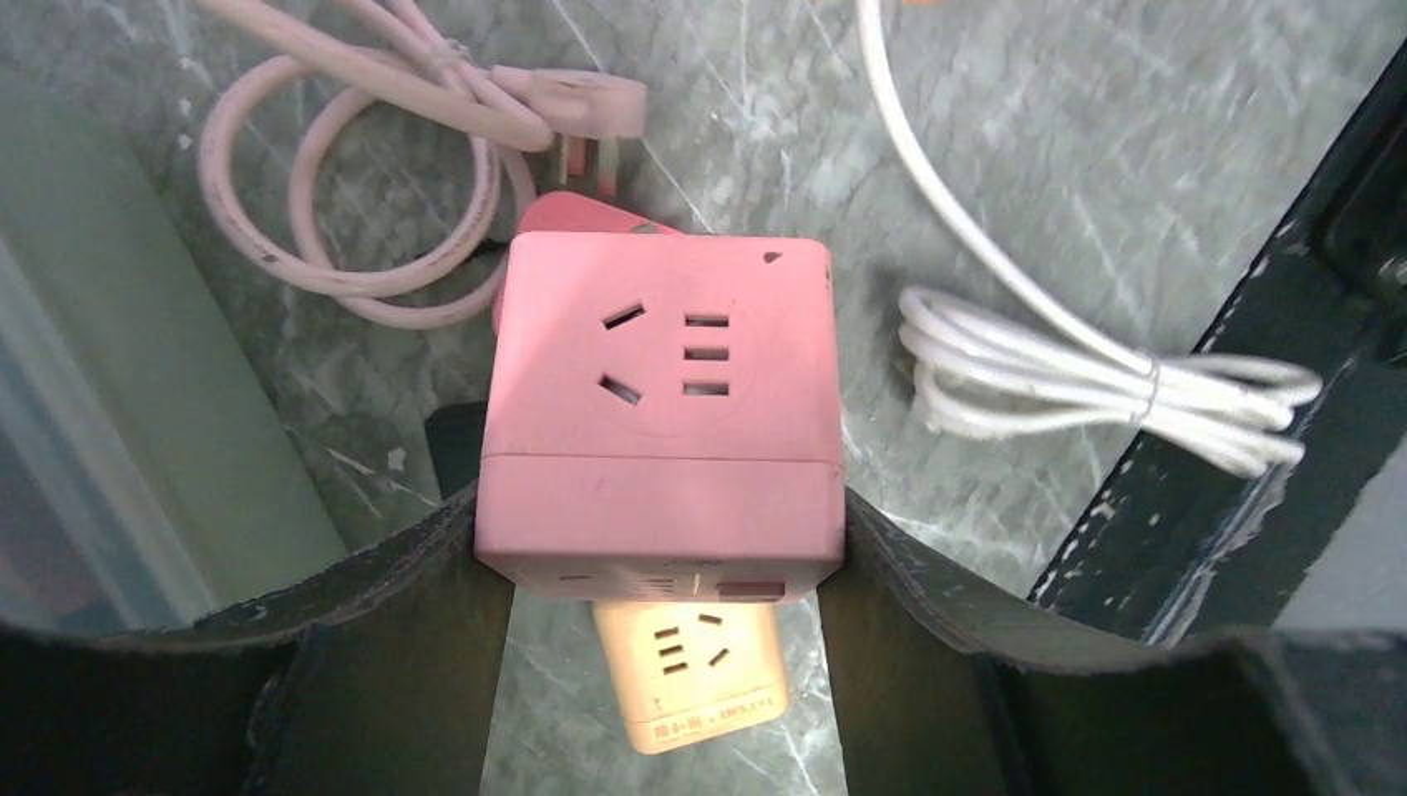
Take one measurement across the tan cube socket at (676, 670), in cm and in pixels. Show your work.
Physical size ≈ 5.5 cm
Opposite edges: (613, 681), (781, 654)
Apparent size = √((781 - 613)² + (681 - 654)²) = 170 px
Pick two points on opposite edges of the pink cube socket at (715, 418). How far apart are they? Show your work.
Physical size ≈ 5.7 cm
Opposite edges: (488, 413), (838, 422)
Apparent size = √((838 - 488)² + (422 - 413)²) = 350 px
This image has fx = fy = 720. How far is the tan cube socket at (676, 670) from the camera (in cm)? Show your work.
Distance from the camera = focal length · physical size / apparent size = 720 · 5.5 / 170 = 23.3 cm
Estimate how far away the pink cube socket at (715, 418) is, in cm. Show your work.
Distance from the camera = focal length · physical size / apparent size = 720 · 5.7 / 350 = 11.7 cm
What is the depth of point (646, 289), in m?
0.125
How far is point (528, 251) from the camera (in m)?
0.129
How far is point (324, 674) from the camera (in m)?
0.068
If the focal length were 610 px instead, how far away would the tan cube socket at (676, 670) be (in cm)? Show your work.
Distance from the camera = focal length · physical size / apparent size = 610 · 5.5 / 170 = 19.7 cm
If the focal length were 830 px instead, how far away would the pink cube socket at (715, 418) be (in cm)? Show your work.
Distance from the camera = focal length · physical size / apparent size = 830 · 5.7 / 350 = 13.5 cm
